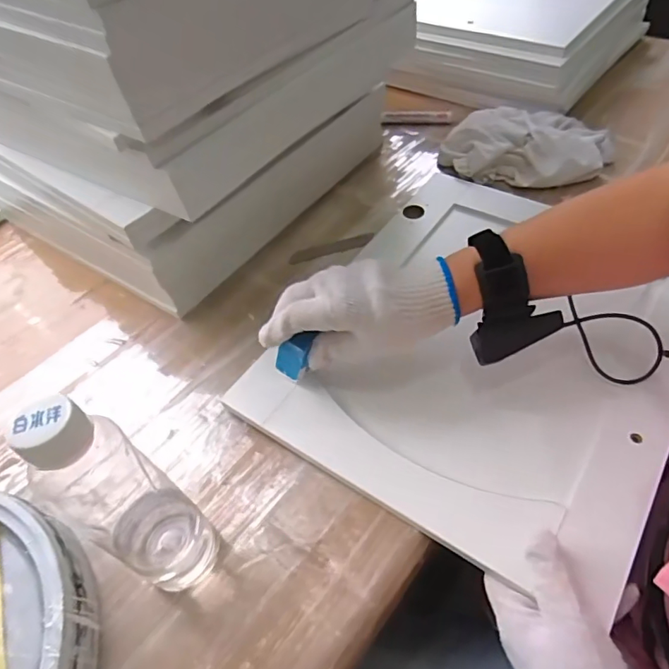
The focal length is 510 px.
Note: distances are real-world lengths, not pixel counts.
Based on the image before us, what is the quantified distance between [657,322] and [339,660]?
38.7 centimetres

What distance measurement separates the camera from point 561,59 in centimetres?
62.5

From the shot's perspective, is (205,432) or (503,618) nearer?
(503,618)

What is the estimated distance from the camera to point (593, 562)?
33.1 centimetres

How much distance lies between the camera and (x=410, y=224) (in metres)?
0.578

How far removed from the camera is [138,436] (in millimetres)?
460

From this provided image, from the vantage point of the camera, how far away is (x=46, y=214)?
0.590m

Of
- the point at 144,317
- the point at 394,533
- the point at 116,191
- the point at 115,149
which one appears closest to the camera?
the point at 394,533

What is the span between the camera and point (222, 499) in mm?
411

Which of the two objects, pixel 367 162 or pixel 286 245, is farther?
pixel 367 162

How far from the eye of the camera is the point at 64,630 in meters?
0.335

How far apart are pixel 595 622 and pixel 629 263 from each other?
0.796 feet

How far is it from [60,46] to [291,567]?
411mm

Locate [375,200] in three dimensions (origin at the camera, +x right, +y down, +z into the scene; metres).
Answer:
(0.054, -0.167, 0.633)

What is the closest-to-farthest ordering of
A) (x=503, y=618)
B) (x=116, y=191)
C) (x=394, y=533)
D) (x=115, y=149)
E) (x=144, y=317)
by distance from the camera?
(x=503, y=618), (x=394, y=533), (x=115, y=149), (x=116, y=191), (x=144, y=317)

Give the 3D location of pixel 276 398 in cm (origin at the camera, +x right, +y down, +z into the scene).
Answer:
(-4.8, 5.6, 45.0)

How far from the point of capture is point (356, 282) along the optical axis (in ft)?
1.247

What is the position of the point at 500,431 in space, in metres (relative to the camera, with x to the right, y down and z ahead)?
(0.139, 0.080, 0.410)

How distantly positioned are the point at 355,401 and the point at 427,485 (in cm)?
9.9

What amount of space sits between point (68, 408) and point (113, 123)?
251 millimetres

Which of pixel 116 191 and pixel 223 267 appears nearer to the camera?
pixel 116 191

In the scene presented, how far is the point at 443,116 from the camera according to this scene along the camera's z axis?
2.372 feet

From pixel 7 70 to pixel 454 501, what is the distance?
511 mm
